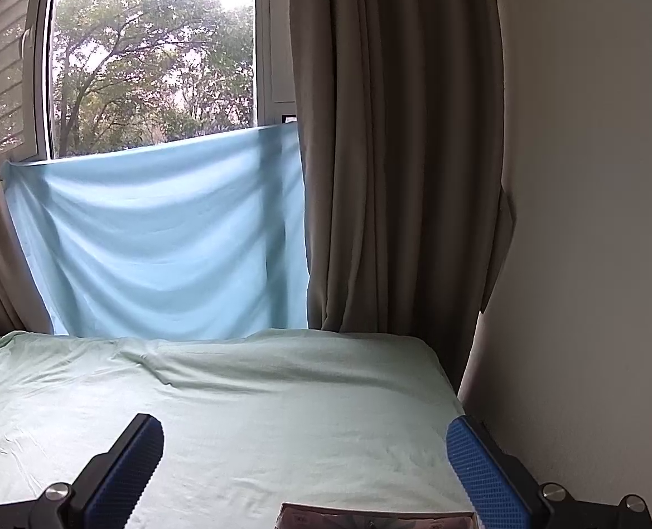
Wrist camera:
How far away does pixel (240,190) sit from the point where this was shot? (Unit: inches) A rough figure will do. 39
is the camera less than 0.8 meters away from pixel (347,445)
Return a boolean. True
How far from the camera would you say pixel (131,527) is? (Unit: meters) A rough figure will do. 0.39
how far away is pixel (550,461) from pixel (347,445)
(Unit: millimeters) 433
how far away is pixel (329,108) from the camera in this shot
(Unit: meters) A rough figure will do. 0.74
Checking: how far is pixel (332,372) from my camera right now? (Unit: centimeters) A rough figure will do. 77
